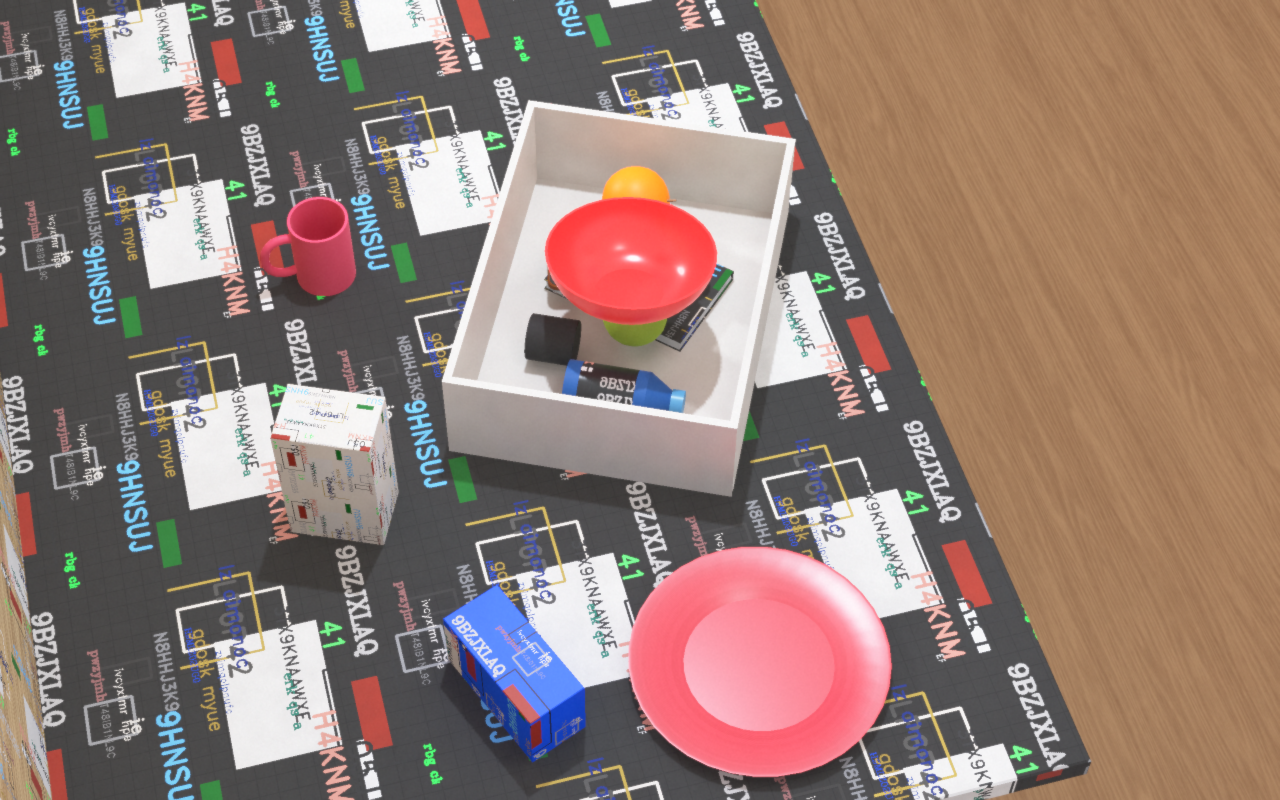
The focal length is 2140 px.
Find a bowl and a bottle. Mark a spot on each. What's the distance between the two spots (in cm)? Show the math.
Bowl: at (630, 259), depth ≈ 229.2 cm
Bottle: at (621, 386), depth ≈ 222.4 cm
Offset across the image ≈ 13.7 cm
Depth offset = 229.2 - 222.4 = 6.8 cm
Total distance = √(offset across the image² + depth offset²) = √(13.7² + 6.8²) = 15.3 cm
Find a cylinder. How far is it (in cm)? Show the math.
Location: (552, 339)
Opposite edges: (526, 335), (579, 344)
Span in the image = √((579 - 526)² + (344 - 335)²) = 54 px
Real span ≈ 5.8 cm
Distance = focal length · real span / span in the image = 2140 · 5.8 / 54 = 229.9 cm
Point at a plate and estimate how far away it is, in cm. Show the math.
Location: (759, 661)
Opposite edges: (629, 666), (890, 656)
Span in the image = √((890 - 629)² + (666 - 656)²) = 261 px
Real span ≈ 25.5 cm
Distance = focal length · real span / span in the image = 2140 · 25.5 / 261 = 209.1 cm
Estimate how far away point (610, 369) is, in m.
2.237
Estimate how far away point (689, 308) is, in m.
2.339
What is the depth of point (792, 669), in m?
2.089
